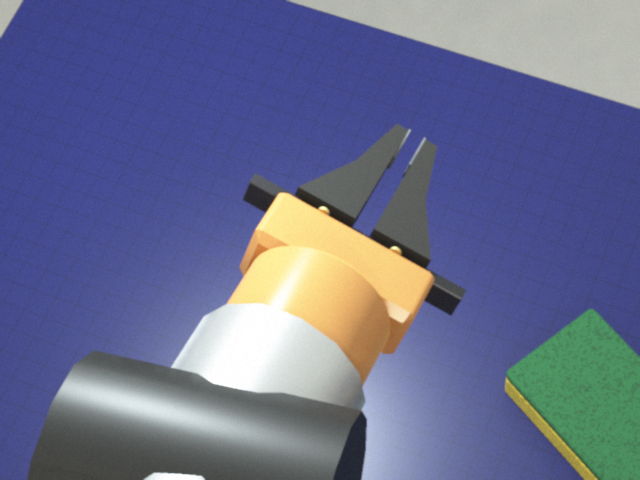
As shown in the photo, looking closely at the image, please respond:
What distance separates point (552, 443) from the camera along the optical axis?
880mm

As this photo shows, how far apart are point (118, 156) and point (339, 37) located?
16.0 centimetres

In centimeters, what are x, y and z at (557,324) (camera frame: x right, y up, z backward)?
(13.6, -4.8, -91.6)

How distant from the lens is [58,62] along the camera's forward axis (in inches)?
40.25

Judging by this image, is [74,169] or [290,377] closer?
[290,377]

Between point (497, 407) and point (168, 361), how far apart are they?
0.189 m

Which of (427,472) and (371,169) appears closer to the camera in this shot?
(371,169)

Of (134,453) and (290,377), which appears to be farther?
(290,377)

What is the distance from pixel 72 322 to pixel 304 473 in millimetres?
421

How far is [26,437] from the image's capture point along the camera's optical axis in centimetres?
90.3

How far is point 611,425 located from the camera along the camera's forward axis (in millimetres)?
860

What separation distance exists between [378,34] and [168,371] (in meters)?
0.480

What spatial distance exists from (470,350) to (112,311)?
20.9 cm

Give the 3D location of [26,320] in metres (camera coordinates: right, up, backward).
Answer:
(-0.172, -0.047, -0.937)

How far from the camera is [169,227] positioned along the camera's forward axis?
961 mm

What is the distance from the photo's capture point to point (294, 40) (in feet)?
3.346

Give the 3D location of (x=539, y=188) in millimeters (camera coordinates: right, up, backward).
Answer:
(131, 31, -959)

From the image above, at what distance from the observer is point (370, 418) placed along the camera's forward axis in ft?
2.940

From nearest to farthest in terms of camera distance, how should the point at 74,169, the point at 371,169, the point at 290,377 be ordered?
the point at 290,377
the point at 371,169
the point at 74,169

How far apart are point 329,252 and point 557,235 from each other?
0.325 m

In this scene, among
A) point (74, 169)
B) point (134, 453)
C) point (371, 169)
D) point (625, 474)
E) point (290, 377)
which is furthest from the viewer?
point (74, 169)

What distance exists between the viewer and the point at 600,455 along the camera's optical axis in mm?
852

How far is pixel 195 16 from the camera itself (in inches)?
40.67
